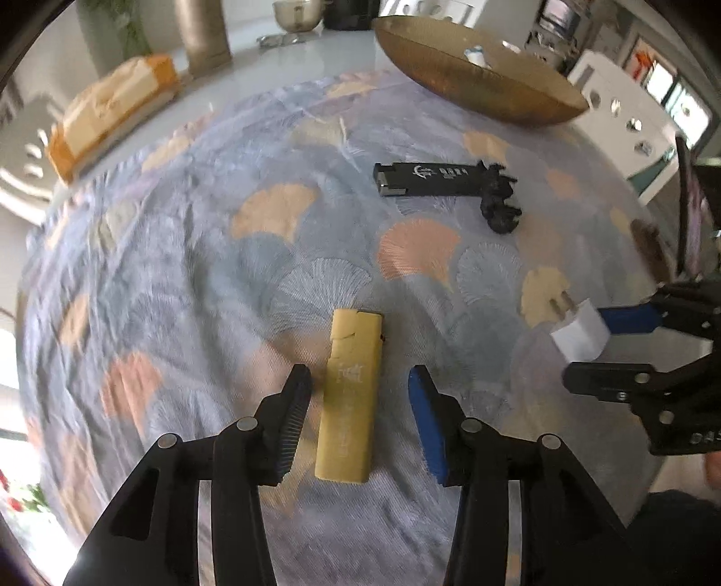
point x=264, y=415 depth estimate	83 millimeters
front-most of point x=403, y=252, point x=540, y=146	Point x=403, y=252
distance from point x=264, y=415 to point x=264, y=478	23 millimeters
